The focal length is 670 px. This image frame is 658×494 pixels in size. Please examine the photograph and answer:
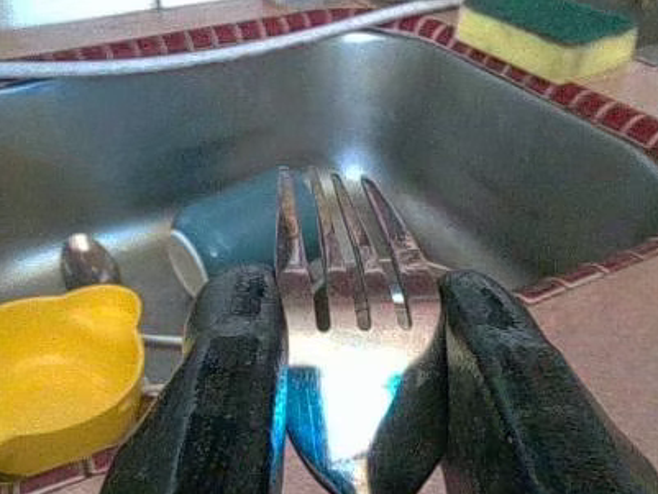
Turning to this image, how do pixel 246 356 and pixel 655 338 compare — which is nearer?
pixel 246 356

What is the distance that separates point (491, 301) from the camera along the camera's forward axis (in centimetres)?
9.2

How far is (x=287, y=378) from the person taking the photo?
0.305 ft

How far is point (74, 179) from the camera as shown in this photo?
1.514 ft

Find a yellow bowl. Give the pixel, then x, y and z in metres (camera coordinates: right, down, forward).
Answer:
(22,376), at (-0.161, 0.068, 0.341)

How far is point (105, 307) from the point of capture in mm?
384

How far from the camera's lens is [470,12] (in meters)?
0.445

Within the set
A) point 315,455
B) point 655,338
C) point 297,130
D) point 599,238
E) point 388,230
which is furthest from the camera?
point 297,130

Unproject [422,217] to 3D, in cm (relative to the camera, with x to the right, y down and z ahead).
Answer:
(7.3, -2.4, 52.4)

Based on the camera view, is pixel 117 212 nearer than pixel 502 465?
No

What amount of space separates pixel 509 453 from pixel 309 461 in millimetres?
35

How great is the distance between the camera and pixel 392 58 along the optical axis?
509 mm

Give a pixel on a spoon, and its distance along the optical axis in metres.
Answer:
(86, 261), 0.468 metres

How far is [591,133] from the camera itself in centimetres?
38.7

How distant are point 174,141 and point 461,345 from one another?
16.93 inches

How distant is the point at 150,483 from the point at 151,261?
441 mm

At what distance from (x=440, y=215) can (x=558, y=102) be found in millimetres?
138

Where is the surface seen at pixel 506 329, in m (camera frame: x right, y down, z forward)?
(0.022, 0.010, 0.083)

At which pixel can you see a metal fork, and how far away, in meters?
(350, 340), 0.095 meters

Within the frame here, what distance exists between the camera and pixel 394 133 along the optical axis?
53.7cm
